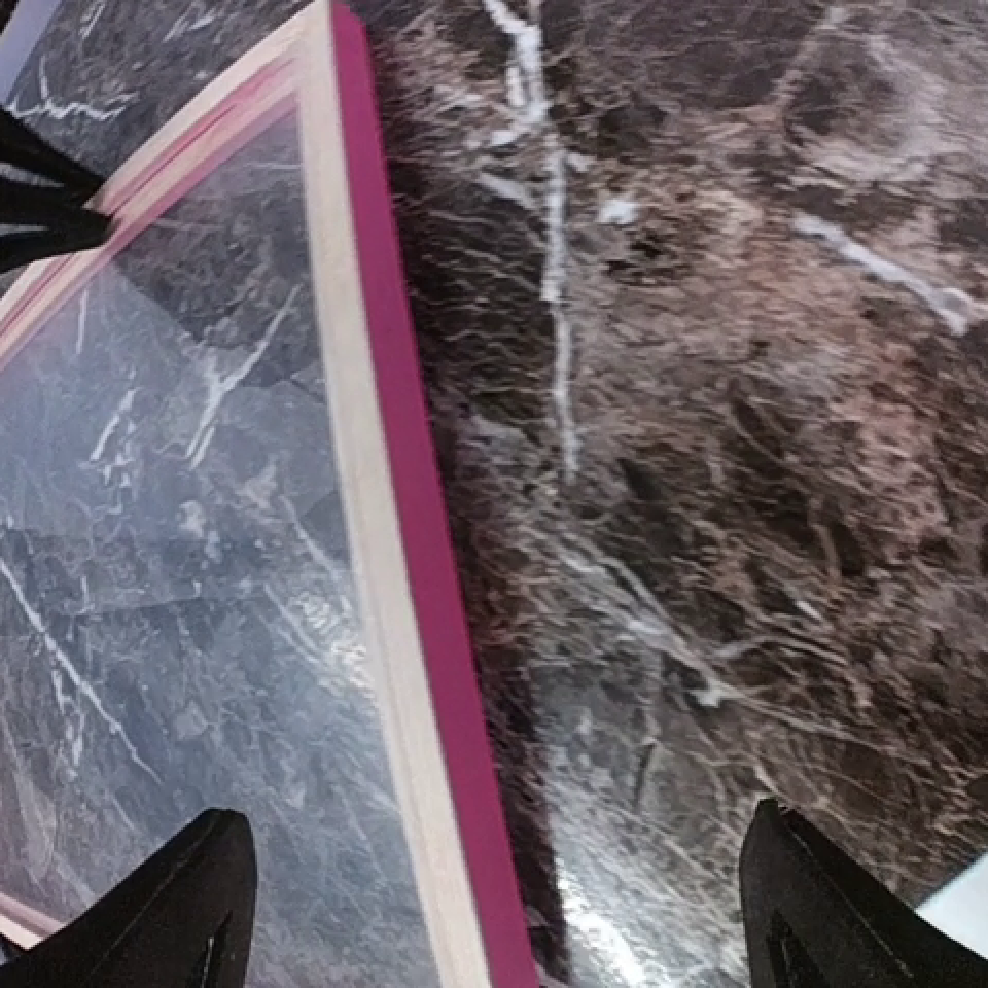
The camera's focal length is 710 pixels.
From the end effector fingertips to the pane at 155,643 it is 7.0 in.
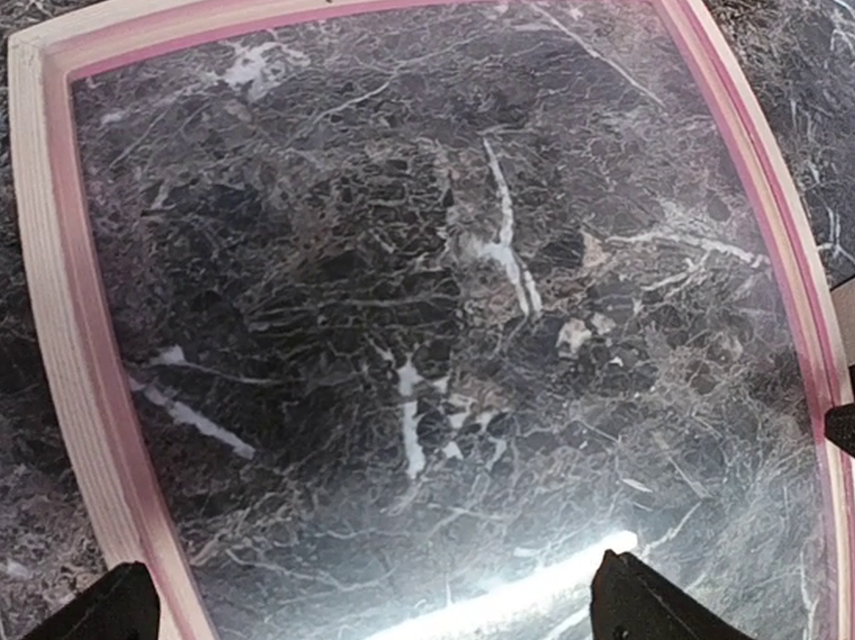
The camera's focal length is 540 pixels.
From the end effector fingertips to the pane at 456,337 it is 4.2 in.
